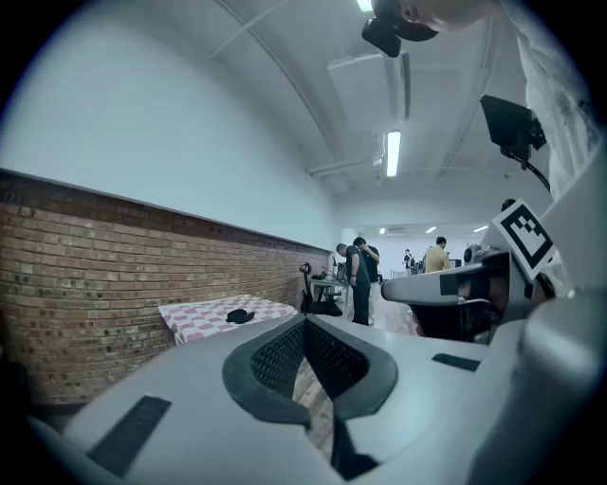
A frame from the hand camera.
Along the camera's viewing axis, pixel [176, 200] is 0.74m out.
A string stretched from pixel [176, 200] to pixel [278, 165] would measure 1.31m.
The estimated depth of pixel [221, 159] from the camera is 1.01m.
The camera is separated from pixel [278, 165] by 1.71m.
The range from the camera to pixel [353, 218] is 3.61m.
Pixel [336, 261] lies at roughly 3.51m from the camera.
